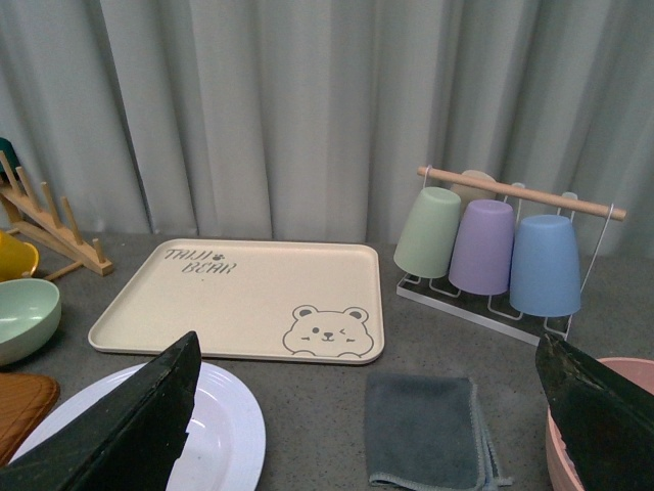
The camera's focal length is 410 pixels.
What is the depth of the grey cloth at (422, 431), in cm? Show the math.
Physical size ≈ 12.3 cm
Opposite edges: (365, 431), (487, 431)
Size in the image = 487 - 365 = 122 px
Distance from the camera = focal length × physical size / size in the image = 410 × 12.3 / 122 = 41.3 cm
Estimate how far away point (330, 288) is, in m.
0.636
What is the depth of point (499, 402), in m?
0.448
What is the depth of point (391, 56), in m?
0.631
